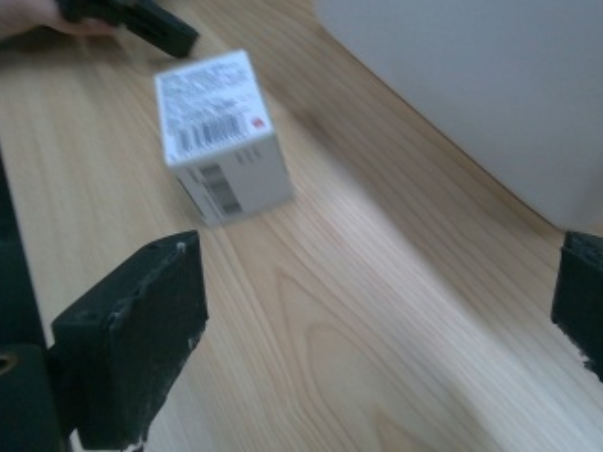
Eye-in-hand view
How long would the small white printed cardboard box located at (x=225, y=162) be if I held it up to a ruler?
7.5 cm
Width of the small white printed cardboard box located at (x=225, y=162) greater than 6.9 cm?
nope
